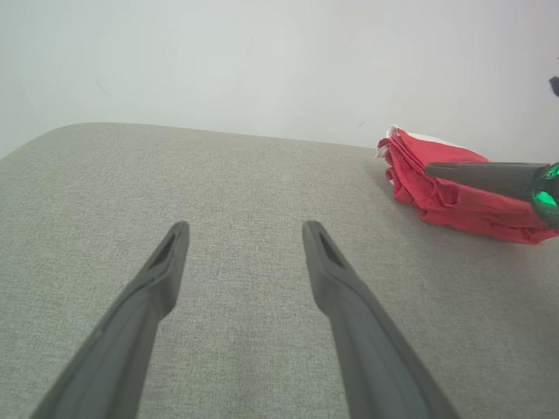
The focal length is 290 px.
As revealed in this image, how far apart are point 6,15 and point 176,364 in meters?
0.758

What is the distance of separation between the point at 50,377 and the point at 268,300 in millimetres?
154

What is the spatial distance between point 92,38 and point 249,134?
0.382 meters

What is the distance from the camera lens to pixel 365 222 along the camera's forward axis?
1.020 ft

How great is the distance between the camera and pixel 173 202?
0.934ft

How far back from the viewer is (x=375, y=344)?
64mm

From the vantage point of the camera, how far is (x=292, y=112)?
0.657 meters

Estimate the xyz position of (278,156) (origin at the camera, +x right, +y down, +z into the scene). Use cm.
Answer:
(-0.2, -7.7, 41.6)

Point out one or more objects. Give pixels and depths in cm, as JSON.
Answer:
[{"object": "garment", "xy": [446, 191], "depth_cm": 29.7}]

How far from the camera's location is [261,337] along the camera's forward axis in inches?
7.69

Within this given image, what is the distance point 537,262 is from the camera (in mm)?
310

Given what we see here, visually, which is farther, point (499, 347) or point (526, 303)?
point (526, 303)

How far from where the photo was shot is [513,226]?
1.012ft

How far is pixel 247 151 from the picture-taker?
41.6 cm

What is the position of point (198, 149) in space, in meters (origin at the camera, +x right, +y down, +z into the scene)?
(-0.116, -0.087, 0.400)

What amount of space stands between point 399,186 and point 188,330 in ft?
0.925

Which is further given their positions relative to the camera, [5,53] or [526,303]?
[5,53]

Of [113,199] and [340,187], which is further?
[340,187]
